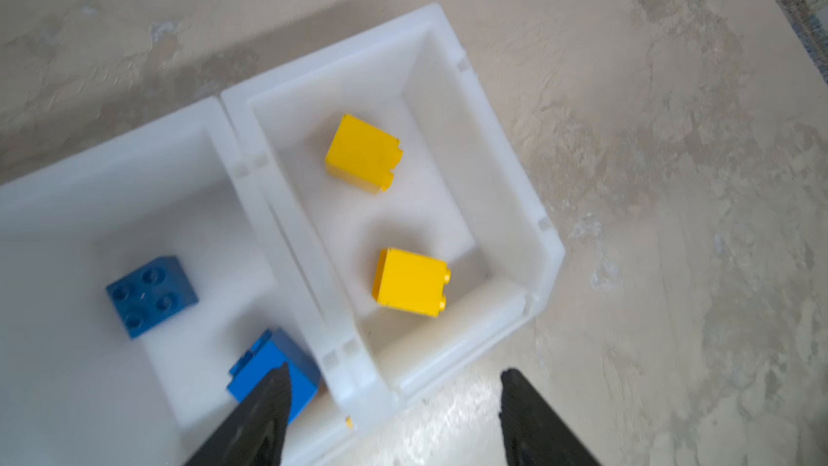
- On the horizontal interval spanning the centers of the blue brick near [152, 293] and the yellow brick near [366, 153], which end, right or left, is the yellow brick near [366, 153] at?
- Right
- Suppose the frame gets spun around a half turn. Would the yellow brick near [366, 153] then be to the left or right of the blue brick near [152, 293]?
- Left
